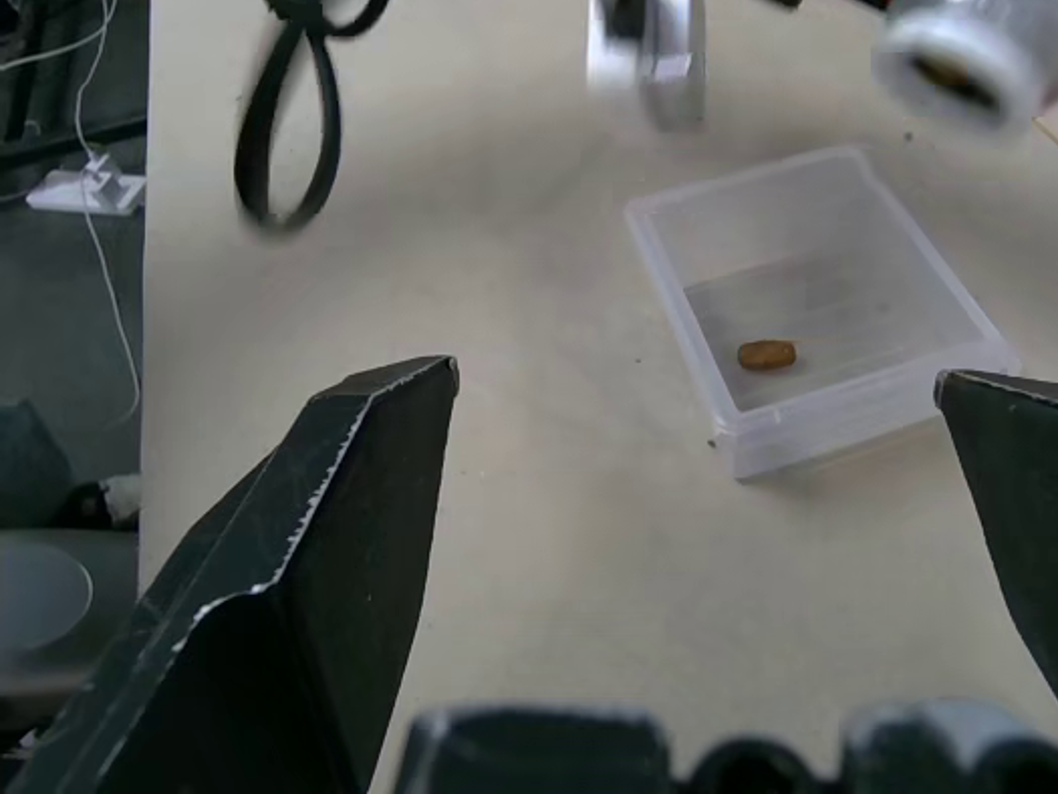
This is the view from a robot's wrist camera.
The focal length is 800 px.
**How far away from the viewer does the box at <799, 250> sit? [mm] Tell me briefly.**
In this image, the depth of the box at <799, 250> is roughly 307 mm.

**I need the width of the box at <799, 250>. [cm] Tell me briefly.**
The box at <799, 250> measures 10.1 cm across.

